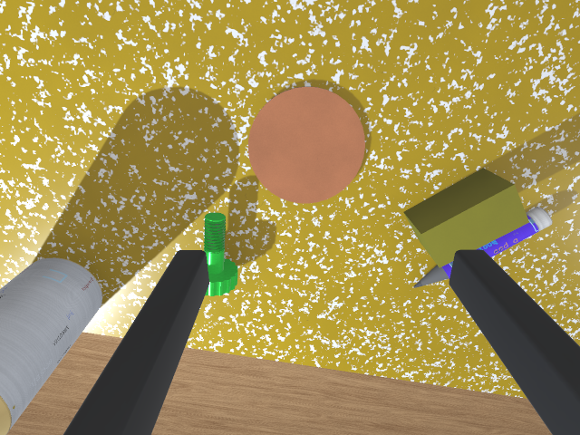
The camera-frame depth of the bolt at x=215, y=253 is twenty-seven centimetres.
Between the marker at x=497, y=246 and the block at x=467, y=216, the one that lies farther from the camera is the marker.
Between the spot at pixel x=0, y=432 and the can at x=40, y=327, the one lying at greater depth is the can at x=40, y=327.
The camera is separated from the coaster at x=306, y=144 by twenty-six centimetres.
